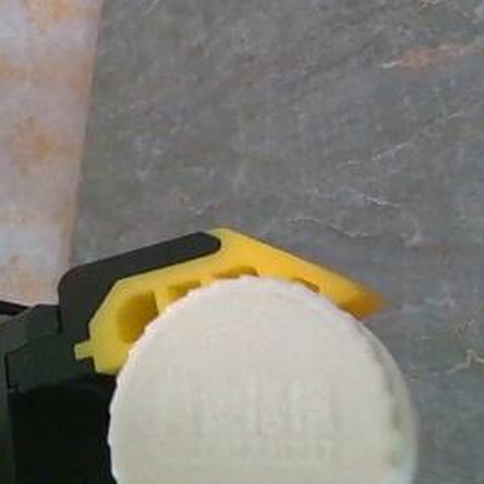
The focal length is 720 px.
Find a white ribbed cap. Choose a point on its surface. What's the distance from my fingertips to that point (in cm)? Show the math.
Where the fingertips would meet: pixel (255, 409), depth ≈ 9.3 cm
White ribbed cap: pixel (264, 420), depth ≈ 10.4 cm
Forward = object depth - fingertip depth = 10.4 - 9.3 = 1.1 cm
Right of the fingertips ≈ 0.1 cm
Down from the fingertips ≈ 0.6 cm
Straight-line distance = √(forward² + right² + down²) = √(1.1² + 0.1² + 0.6²) = 1.3 cm
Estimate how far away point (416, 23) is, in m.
0.407
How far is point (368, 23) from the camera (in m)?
0.433
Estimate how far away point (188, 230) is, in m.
0.556
